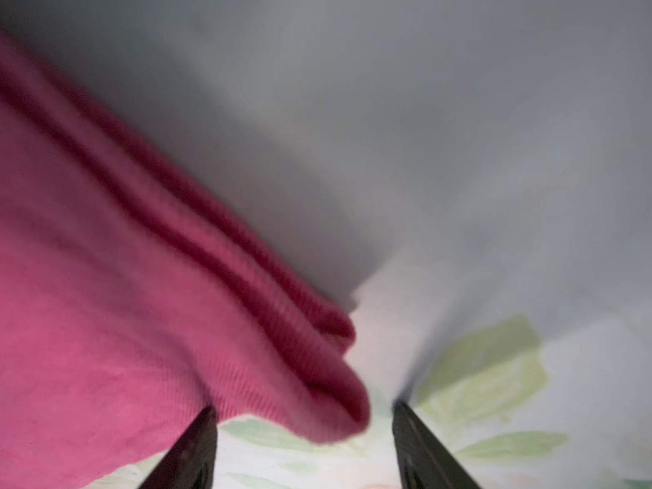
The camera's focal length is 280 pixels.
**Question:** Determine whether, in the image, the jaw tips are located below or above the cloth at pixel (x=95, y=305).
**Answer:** In the image, the jaw tips are below the cloth at pixel (x=95, y=305).

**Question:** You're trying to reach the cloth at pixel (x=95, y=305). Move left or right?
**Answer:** Confirmed: left.

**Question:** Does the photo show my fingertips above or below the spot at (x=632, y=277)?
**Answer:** The fingertips appear below the spot at (x=632, y=277) in the photo.

